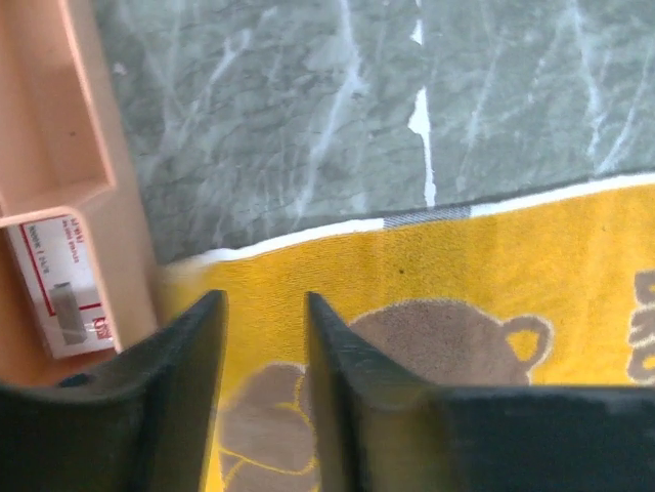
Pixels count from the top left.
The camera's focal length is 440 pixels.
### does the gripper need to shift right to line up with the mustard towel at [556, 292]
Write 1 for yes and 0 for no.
1

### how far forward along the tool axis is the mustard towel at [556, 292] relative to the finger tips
58 millimetres

